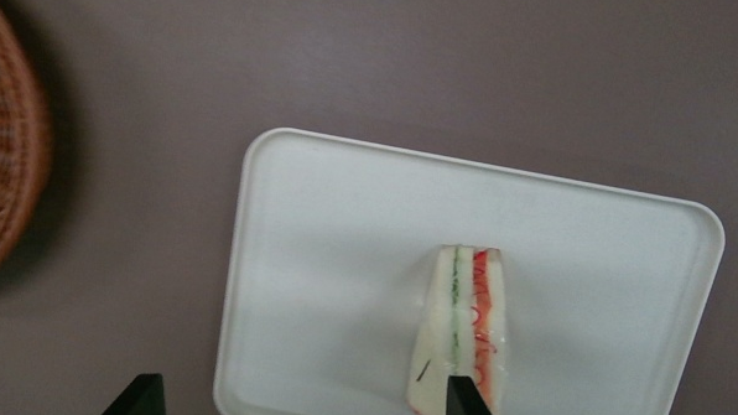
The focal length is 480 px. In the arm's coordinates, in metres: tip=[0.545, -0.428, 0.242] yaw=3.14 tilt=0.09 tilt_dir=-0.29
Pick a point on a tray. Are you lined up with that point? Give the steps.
Tray: pixel (346, 221)
Where the gripper would land: (354, 251)
Gap right in the picture ≈ -0.006 m
Gap up in the picture ≈ 0.025 m
Picture right, in the arm's axes = (cos(yaw), sin(yaw)) = (cos(3.14), sin(3.14)) = (-1.000, 0.002)
Picture up, in the arm's axes = (-sin(yaw), cos(yaw)) = (-0.002, -1.000)
Move = gap right · picture right + gap up · picture up = -0.006 · (-1.000, 0.002) + 0.025 · (-0.002, -1.000) = (0.006, -0.025) m
Goal = tip + move = (0.545, -0.428) + (0.006, -0.025) = (0.551, -0.453) m
Distance to move = √(0.006² + (-0.025)²) = 0.026 m
Lined up (within 0.02 m)? 0.026 ≥ 0.02, so no
